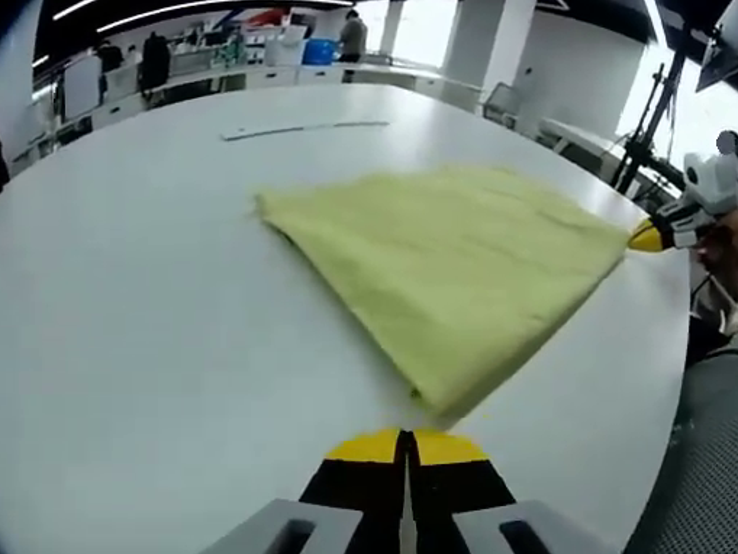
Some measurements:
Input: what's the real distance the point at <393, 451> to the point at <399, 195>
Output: 234 mm
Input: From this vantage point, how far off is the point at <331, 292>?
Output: Somewhere near 181 mm.
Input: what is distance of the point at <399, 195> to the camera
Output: About 279 mm from the camera.
